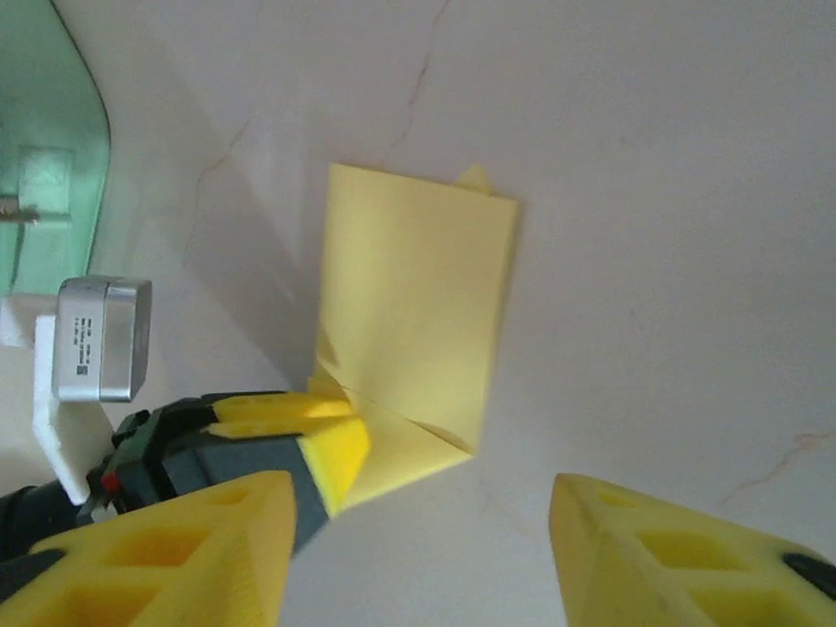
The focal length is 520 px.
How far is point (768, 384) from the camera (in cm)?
13.0
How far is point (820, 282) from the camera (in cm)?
12.0
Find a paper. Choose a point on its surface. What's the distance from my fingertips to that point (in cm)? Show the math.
Where the fingertips would meet: pixel (422, 497), depth ≈ 9.4 cm
Paper: pixel (416, 255), depth ≈ 20.5 cm
Forward = object depth - fingertip depth = 20.5 - 9.4 = 11.1 cm
Right of the fingertips ≈ -0.1 cm
Down from the fingertips ≈ -5.7 cm
Total distance = √(forward² + right² + down²) = √(11.1² + (-0.1)² + (-5.7)²) = 12.5 cm
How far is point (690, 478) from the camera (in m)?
0.15
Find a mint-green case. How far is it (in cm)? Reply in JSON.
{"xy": [54, 120], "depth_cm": 37.4}
